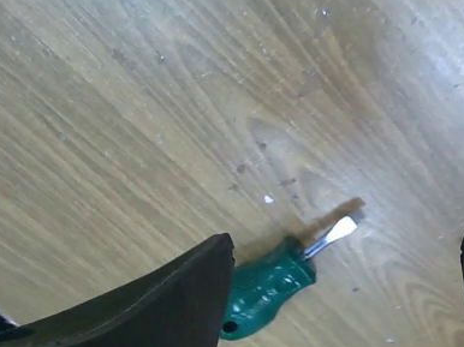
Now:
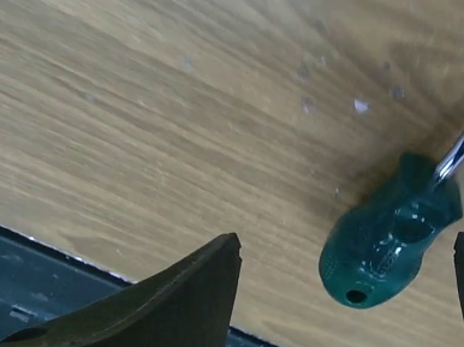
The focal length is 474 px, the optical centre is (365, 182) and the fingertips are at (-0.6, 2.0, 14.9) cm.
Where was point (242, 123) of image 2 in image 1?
[180, 188]
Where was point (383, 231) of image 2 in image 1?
[263, 280]
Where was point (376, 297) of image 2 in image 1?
[241, 331]
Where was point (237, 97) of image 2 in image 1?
[185, 171]
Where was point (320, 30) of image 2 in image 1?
[261, 148]
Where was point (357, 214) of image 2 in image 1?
[243, 269]
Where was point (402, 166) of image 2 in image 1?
[285, 242]
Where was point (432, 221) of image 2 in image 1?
[298, 279]
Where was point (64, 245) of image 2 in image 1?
out of view
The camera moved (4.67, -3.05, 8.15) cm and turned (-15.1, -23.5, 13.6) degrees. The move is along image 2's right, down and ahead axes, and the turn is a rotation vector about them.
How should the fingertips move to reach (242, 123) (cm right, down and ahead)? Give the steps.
In image 1: (180, 188)
Lens distortion: small
Corrected for the turn = (180, 188) rotated by (15.1, 23.5, -13.6) degrees = (372, 83)
Parallax in x = 372 - 242 = 130 px
Pixels from centre = 372 - 365 = 7 px
Depth = (focal length * move right - pixels from centre * move ahead) / parallax = (474 * 4.67 - 7 * 8.15) / 130 = (2213.58 - 57.05) / 130 = 2156.53 / 130 = 16.6 cm
Right of the camera = (x - centre x) * depth / focal length = (242 - 365) * 16.6 / 474 = -4.3 cm
Down from the camera = (y - centre y) * depth / focal length = (123 - 182) * 16.6 / 474 = -2.1 cm
Offset = (right, down, depth) - fingertips = (-4.3, -2.1, 16.6) - (-0.6, 2.0, 14.9) = (-3.7, -4.1, 1.7) cm
If I closed now, would that point be between the fingertips? no
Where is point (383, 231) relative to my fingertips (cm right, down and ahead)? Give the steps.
In image 1: (263, 280)
Lens distortion: small
Corrected for the turn = (263, 280) rotated by (15.1, 23.5, -13.6) degrees = (470, 151)
Parallax in x = 470 - 383 = 87 px
Pixels from centre = 470 - 365 = 105 px
Depth = (focal length * move right - pixels from centre * move ahead) / parallax = (474 * 4.67 - 105 * 8.15) / 87 = (2213.58 - 855.75) / 87 = 1357.83 / 87 = 15.6 cm
Right of the camera = (x - centre x) * depth / focal length = (383 - 365) * 15.6 / 474 = 0.6 cm
Down from the camera = (y - centre y) * depth / focal length = (231 - 182) * 15.6 / 474 = 1.6 cm
Offset = (right, down, depth) - fingertips = (0.6, 1.6, 15.6) - (-0.6, 2.0, 14.9) = (1.2, -0.4, 0.7) cm
If I closed now, would that point be between the fingertips? maybe
